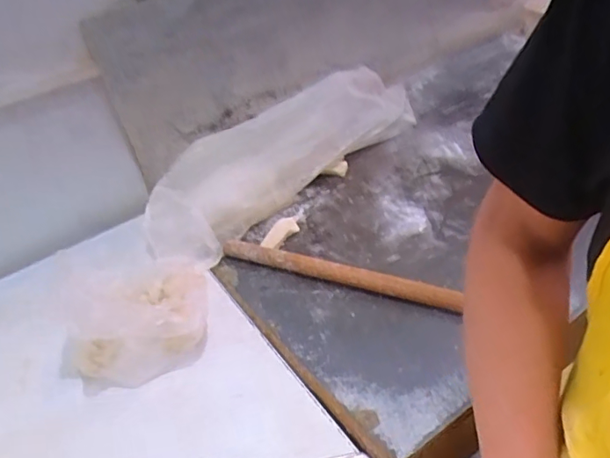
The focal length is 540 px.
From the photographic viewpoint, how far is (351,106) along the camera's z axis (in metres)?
1.096

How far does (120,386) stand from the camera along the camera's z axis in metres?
0.697

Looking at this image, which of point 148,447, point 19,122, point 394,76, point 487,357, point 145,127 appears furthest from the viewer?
point 394,76

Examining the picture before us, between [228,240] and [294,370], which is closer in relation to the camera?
[294,370]

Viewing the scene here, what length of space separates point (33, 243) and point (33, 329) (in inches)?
12.07

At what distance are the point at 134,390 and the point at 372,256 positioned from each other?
1.350ft

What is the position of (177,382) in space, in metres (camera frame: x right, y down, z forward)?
(-0.163, 0.196, 0.692)

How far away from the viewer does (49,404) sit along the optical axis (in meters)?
0.687

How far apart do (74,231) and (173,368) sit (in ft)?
1.546

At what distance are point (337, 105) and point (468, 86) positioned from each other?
0.540m

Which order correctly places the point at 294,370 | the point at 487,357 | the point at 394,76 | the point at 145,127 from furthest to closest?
the point at 394,76, the point at 145,127, the point at 294,370, the point at 487,357

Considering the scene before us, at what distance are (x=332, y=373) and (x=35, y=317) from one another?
44.0cm

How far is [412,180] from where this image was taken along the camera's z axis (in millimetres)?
1046

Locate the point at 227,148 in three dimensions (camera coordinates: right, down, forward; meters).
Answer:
(-0.138, -0.143, 0.959)

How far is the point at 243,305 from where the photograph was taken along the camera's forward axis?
80.5 cm

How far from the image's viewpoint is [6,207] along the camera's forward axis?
95.0 centimetres

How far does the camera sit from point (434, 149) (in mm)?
1105

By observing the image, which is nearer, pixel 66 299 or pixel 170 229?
pixel 66 299

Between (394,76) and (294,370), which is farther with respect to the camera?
(394,76)

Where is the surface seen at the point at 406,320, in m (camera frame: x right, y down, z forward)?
(0.143, 0.129, 0.761)

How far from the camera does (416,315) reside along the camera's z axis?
767 millimetres

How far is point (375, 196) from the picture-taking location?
1.018 m

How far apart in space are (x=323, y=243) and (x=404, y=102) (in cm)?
52.4
